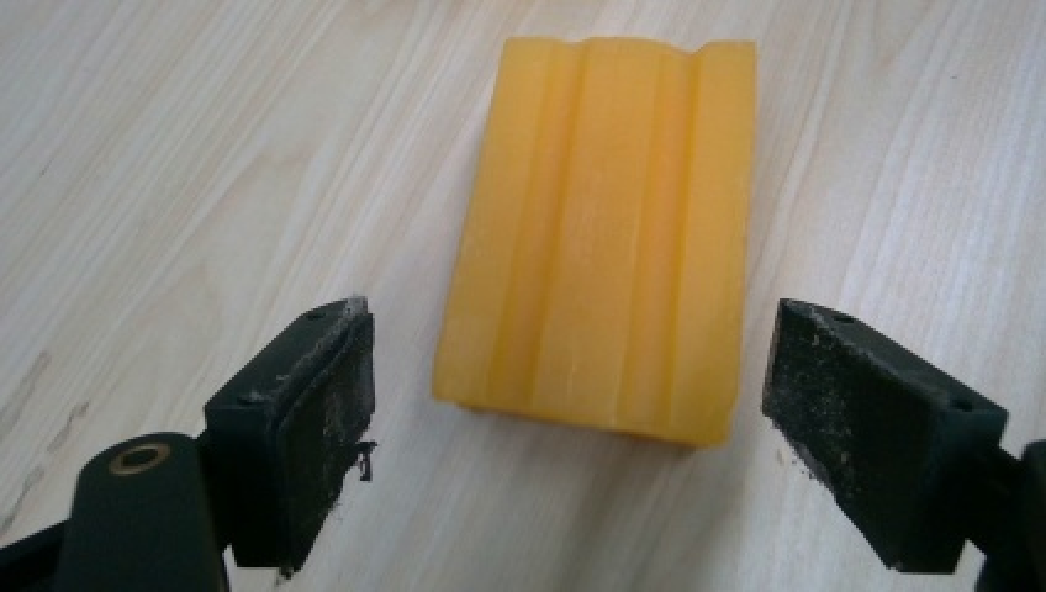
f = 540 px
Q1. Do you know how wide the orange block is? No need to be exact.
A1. 7 centimetres

